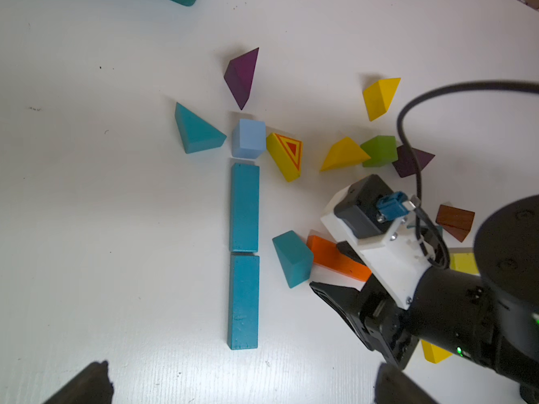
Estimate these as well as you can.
Operator: Could you estimate how far the green cube at x=379, y=148 is from the fingertips of the gripper?
Robot: 12.9in.
